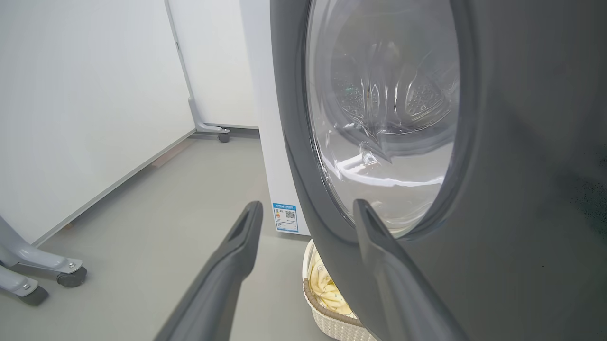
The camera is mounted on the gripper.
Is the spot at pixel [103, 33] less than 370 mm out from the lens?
no

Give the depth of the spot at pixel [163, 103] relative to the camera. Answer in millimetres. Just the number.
1070

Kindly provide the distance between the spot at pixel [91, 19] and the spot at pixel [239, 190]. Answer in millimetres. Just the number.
760

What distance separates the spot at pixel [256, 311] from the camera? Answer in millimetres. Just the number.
532

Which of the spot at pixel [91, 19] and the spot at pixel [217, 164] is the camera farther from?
spot at pixel [217, 164]

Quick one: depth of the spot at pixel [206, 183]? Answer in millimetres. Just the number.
982

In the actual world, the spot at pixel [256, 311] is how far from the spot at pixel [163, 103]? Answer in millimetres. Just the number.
1019

